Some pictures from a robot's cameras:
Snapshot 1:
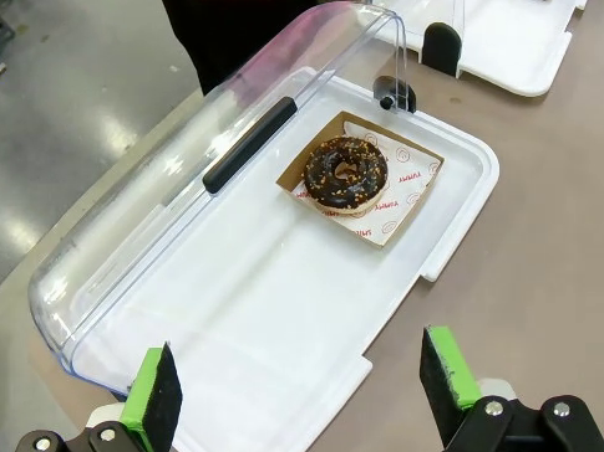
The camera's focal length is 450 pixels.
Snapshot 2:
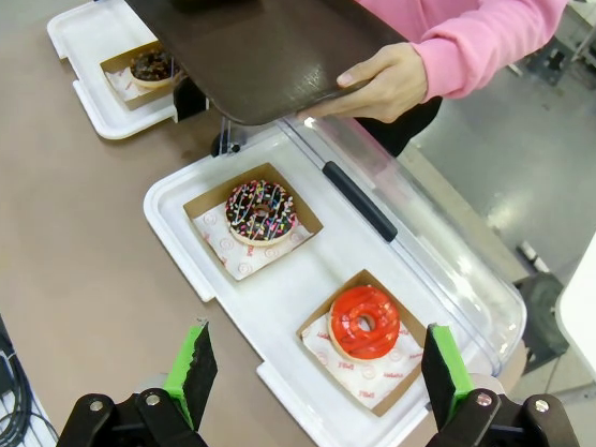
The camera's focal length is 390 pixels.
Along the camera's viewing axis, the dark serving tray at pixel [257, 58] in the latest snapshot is 0.402 m out.
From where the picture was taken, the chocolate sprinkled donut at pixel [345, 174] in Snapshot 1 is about 0.492 m away.
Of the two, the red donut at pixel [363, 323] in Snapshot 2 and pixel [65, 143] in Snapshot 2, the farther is pixel [65, 143] in Snapshot 2.
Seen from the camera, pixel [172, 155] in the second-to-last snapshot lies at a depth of 0.332 m.
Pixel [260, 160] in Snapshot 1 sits 0.549 m from the camera.
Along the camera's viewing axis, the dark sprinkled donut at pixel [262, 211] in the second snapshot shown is 0.505 m out.
